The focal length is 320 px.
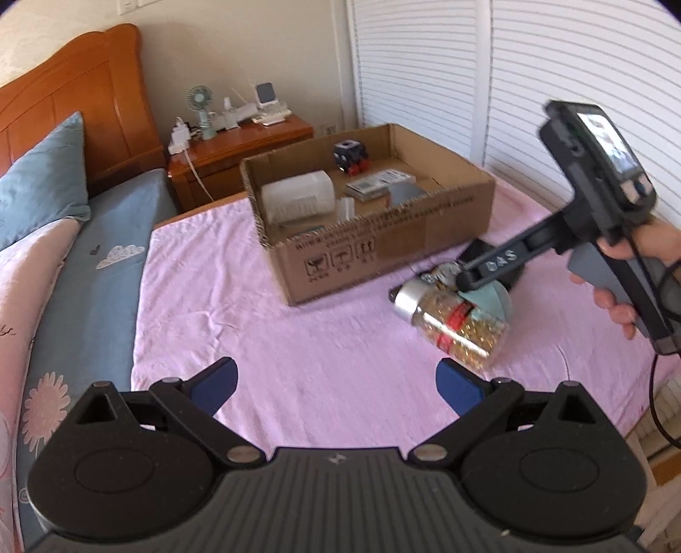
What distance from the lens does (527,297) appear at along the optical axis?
0.907 ft

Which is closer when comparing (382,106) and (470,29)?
(470,29)

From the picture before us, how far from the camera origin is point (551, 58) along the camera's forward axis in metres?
0.365

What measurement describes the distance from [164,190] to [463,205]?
84.1cm

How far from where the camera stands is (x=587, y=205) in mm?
133

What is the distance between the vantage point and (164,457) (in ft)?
0.173

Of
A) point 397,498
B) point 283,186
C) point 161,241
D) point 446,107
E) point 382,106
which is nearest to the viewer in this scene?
point 397,498

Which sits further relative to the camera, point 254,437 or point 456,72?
point 456,72

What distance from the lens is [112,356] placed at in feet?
1.241

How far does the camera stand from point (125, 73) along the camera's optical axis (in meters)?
0.696

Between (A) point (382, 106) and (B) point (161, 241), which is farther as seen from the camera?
(A) point (382, 106)

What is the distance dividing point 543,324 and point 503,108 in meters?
0.544

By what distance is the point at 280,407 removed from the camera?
0.761 feet

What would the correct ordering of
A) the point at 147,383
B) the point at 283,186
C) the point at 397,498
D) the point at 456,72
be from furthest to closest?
the point at 456,72 > the point at 283,186 > the point at 147,383 > the point at 397,498

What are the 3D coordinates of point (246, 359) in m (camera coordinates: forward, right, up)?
(0.266, -0.080, -0.065)

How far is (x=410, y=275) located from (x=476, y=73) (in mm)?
590

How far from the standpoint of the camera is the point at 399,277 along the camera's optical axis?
314mm

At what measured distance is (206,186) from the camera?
0.884 m

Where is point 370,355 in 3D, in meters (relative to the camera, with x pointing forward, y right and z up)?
(0.257, 0.027, -0.058)

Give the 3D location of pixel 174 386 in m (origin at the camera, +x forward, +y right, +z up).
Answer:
(0.087, -0.051, -0.032)

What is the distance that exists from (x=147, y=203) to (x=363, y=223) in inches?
28.07

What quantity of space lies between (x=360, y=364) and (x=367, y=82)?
122.9cm

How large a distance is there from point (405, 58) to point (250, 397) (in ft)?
3.397
